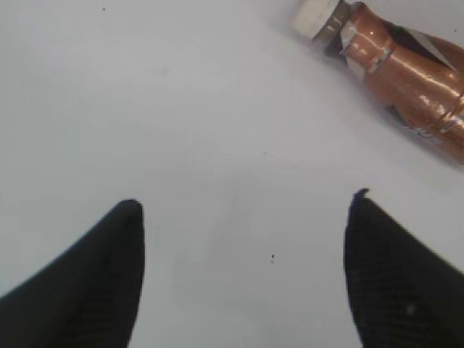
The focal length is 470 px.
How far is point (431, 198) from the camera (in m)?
0.32
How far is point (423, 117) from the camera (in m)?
0.27
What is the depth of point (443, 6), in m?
0.32
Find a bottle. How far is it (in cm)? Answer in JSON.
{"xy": [440, 90], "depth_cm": 26.3}
